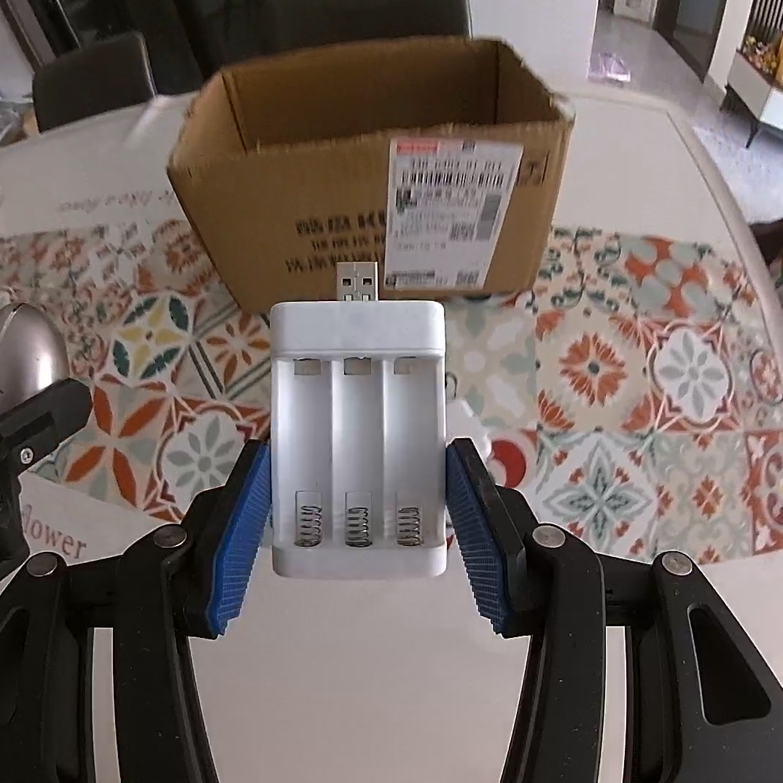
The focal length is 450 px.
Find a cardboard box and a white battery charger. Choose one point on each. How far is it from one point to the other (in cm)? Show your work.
Cardboard box: at (284, 156), depth ≈ 22.6 cm
White battery charger: at (357, 366), depth ≈ 12.0 cm
Difference across the image ≈ 11.2 cm
Depth difference = 22.6 - 12.0 = 10.6 cm
Straight-line distance = √(difference across the image² + depth difference²) = √(11.2² + 10.6²) = 15.4 cm
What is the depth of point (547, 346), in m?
0.314
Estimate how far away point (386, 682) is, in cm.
21.5
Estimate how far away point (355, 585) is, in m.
0.250
